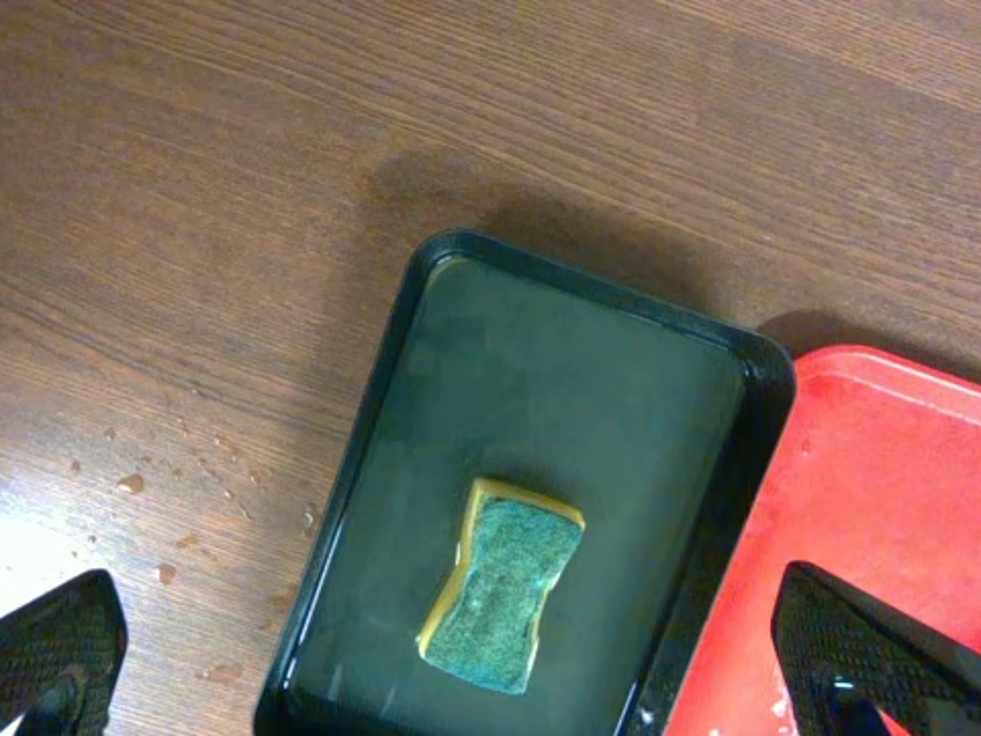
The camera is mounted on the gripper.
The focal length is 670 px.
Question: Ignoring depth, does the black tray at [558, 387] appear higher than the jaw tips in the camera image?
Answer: yes

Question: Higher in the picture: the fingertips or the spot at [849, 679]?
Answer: the fingertips

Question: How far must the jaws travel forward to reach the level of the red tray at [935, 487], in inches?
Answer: 8.4 inches

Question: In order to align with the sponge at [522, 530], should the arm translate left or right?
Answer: right

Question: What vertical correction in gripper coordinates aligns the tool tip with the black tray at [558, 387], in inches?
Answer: 3.4 inches down

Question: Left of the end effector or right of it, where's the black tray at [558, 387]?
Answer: right

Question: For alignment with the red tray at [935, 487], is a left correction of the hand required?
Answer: no

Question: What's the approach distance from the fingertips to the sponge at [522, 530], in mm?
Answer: 183 millimetres

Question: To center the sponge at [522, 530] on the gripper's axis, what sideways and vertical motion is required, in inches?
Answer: 1.3 inches right; 5.5 inches down

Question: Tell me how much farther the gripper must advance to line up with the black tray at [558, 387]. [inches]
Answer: 9.2 inches

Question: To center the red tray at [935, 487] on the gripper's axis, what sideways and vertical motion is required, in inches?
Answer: 9.9 inches right; 5.3 inches down

